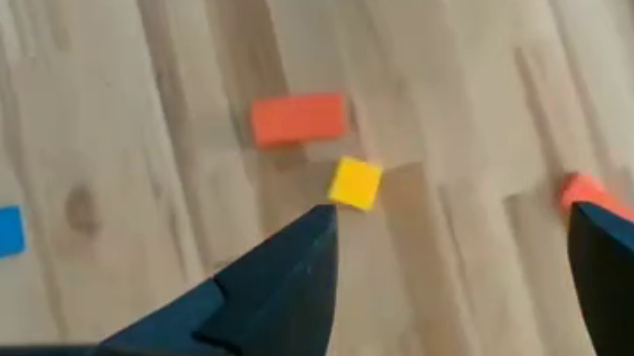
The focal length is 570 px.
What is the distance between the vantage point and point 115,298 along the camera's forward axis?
16.15 inches

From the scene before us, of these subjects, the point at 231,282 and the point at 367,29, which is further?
the point at 367,29

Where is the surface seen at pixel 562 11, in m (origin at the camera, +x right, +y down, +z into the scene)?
(0.202, -0.137, 0.438)

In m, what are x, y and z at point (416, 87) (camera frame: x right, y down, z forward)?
(0.077, -0.069, 0.429)

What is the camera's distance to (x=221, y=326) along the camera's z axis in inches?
2.62

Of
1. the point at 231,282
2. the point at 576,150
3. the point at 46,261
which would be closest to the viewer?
the point at 231,282

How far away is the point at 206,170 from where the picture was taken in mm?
417

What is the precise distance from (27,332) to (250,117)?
197 mm

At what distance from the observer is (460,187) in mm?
428

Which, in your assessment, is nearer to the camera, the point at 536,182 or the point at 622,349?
the point at 622,349

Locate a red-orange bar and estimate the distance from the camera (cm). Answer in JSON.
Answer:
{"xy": [300, 118], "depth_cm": 39.2}

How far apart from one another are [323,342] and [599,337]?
0.045 meters

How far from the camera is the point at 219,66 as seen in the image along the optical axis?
0.420m

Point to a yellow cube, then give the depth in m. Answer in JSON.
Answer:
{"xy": [356, 182], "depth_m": 0.394}

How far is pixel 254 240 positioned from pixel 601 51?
0.315 metres

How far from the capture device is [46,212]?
0.410 m

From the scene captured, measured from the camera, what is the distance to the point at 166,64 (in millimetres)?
418

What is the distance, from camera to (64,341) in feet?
1.337
